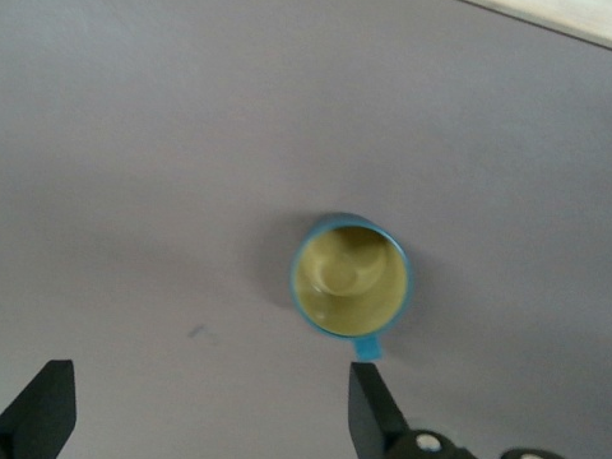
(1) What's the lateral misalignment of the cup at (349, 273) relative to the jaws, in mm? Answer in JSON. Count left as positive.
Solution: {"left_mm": -104}
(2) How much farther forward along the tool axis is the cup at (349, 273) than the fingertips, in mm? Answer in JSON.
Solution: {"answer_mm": 267}
